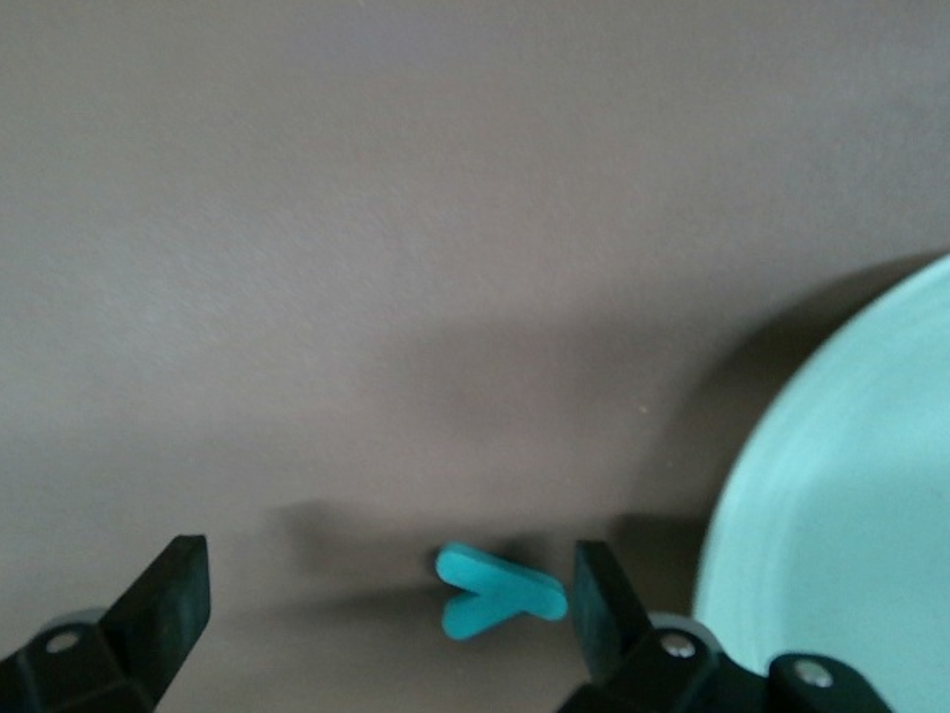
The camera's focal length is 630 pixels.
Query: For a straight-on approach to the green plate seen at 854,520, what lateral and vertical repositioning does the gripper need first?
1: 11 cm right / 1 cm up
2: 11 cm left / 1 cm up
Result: 1
